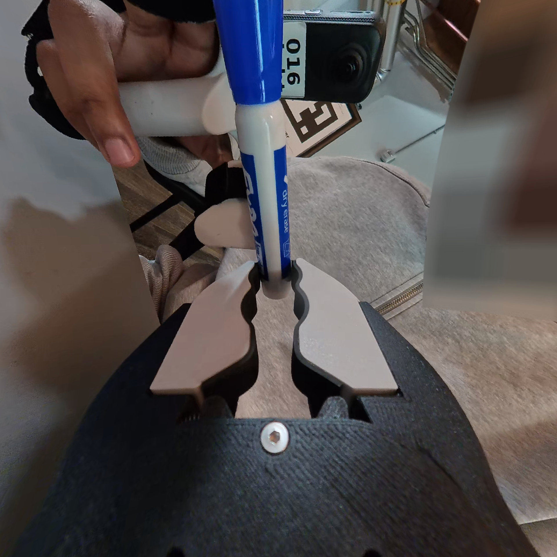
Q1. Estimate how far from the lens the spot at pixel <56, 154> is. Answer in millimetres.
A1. Around 169 mm.

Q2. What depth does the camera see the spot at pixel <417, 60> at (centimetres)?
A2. Around 258.1 cm.

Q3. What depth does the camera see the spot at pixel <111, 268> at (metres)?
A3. Around 0.162 m.

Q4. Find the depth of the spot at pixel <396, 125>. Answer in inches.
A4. Around 102.6 in.

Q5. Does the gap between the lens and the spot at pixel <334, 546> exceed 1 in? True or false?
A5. True.

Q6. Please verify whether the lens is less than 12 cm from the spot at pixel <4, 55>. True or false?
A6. False.

